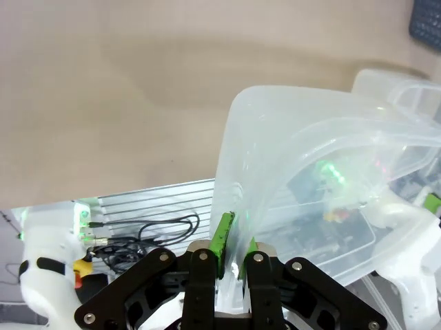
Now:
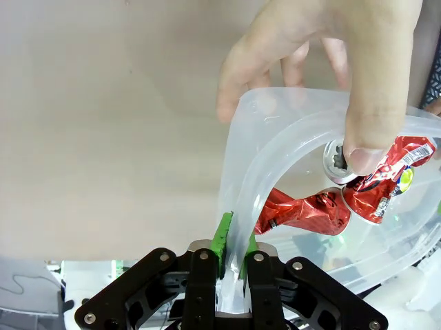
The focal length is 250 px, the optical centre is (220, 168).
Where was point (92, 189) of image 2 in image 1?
[24, 93]
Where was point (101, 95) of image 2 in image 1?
out of view
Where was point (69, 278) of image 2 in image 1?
[27, 237]
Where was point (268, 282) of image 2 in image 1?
on the gripper
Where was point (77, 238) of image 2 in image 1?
[17, 170]
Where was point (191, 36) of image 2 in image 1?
out of view
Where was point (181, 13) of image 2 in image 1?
out of view
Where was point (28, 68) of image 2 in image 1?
out of view
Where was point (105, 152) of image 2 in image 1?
[36, 39]
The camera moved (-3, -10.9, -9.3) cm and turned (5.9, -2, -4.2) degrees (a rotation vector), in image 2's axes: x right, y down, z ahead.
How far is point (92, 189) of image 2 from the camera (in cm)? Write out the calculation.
In image 1: (24, 93)
Lens distortion: too large to triangulate
Depth ≈ 32.4 cm
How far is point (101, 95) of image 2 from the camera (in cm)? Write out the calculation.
In image 1: out of view, so can't triangulate
Depth ≈ 25.5 cm
